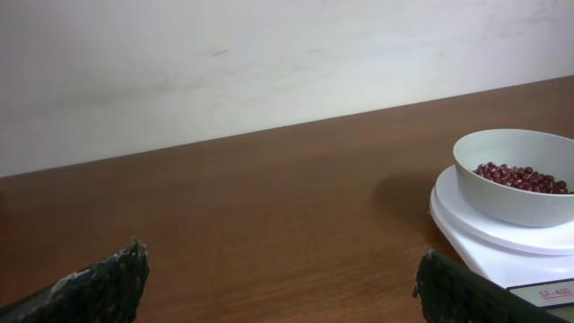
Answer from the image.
the bowl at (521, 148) depth along approach from the fingertips (millimetres):
219
the scale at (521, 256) forward separation from the gripper tips along the gripper's pointing direction (millimetres):
119
the scale L/R of the gripper:
right
